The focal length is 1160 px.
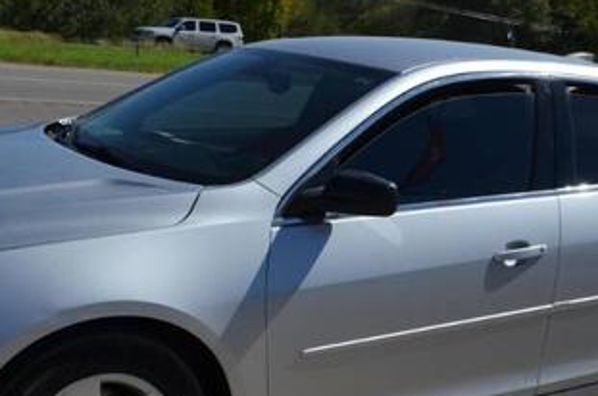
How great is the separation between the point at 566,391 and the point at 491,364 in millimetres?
463

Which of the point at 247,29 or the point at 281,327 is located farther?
the point at 247,29

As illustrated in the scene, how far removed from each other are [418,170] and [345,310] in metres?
0.62

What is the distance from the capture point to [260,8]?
6816cm

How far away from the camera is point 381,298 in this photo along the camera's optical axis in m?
3.77

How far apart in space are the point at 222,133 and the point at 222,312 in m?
0.96

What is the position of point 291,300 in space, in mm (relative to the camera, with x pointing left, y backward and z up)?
(24, -3596, -319)

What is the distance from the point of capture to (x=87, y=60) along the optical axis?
30312 millimetres

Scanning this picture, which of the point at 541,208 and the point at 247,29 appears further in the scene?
the point at 247,29

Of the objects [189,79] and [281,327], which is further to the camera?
[189,79]

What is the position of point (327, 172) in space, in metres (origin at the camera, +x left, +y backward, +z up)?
(-0.09, -3.81, 0.08)

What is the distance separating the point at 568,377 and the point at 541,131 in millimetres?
937

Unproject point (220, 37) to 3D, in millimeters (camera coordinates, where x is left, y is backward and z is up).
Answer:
(3805, -56300, 7738)

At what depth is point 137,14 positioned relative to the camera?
62.3m

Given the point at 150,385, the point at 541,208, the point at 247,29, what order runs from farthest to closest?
1. the point at 247,29
2. the point at 541,208
3. the point at 150,385

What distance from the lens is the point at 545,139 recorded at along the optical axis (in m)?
4.36

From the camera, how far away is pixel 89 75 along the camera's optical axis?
81.3 ft

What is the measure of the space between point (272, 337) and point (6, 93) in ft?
49.7

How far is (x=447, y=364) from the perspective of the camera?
158 inches

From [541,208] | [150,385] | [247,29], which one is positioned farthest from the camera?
[247,29]

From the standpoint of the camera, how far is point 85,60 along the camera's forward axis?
30.2m

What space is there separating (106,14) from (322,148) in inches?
2338

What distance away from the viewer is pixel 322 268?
3.66m
